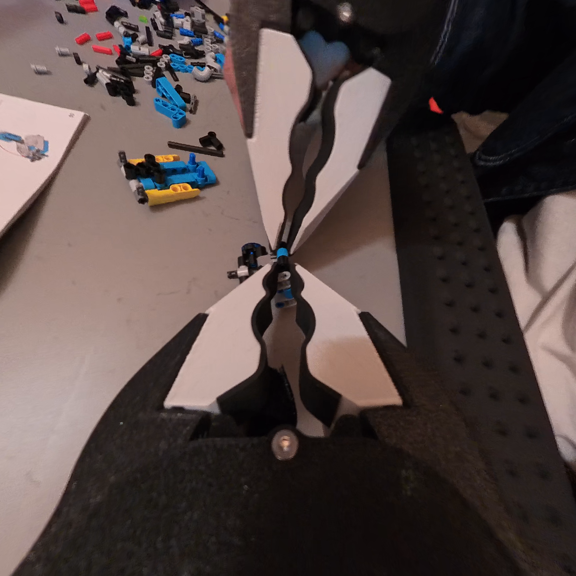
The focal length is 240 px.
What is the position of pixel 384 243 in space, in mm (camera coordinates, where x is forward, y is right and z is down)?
(229, 91, -42)

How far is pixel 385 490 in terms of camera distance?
1.77 inches

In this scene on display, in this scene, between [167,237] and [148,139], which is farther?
[148,139]

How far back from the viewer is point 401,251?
0.22 m

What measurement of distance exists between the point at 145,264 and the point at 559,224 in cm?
39.1

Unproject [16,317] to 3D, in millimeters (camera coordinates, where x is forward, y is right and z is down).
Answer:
(139, -156, 17)

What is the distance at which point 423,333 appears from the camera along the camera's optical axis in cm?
18.4

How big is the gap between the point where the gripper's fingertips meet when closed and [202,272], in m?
0.07

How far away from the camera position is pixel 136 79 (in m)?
0.24

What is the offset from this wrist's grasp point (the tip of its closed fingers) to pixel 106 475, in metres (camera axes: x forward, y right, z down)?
(-0.103, -0.038, 0.053)

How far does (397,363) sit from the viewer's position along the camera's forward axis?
0.244ft

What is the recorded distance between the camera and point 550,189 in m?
0.25

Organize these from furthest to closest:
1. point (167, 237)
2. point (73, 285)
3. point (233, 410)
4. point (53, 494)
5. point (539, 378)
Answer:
point (539, 378)
point (167, 237)
point (73, 285)
point (53, 494)
point (233, 410)

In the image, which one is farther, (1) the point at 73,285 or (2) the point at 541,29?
(2) the point at 541,29

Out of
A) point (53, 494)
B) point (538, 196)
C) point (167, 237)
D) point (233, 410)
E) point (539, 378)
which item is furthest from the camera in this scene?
point (538, 196)

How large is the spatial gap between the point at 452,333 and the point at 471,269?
7.0cm

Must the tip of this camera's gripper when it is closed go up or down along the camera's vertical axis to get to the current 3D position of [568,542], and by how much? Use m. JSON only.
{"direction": "down", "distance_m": 0.160}

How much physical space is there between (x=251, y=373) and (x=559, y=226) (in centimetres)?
35.2

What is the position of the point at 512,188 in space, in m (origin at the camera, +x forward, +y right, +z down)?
(0.277, 0.257, -0.114)

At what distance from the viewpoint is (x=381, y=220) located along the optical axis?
24.0 cm

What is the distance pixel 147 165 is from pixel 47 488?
0.638ft

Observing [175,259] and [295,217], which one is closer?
[295,217]

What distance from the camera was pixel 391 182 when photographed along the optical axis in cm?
26.2

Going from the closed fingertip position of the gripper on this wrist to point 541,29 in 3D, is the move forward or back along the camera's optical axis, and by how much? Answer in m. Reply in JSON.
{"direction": "forward", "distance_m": 0.060}

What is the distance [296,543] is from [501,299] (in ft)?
0.81

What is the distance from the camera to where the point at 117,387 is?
0.14m

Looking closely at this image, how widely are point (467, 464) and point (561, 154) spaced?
0.33 meters
